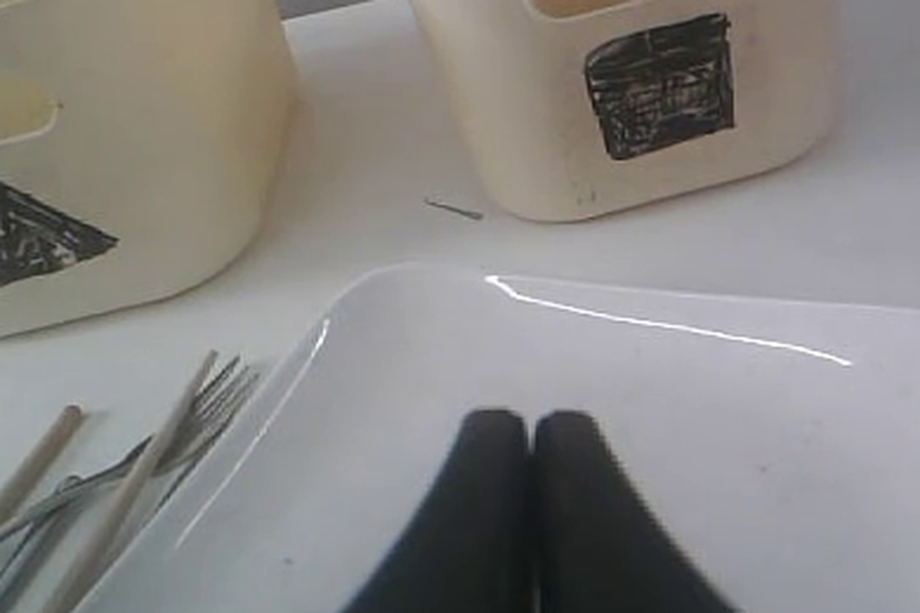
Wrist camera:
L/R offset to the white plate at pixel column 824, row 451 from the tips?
right: 80 millimeters
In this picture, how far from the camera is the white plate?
300 millimeters
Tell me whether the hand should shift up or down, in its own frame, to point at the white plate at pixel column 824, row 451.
down
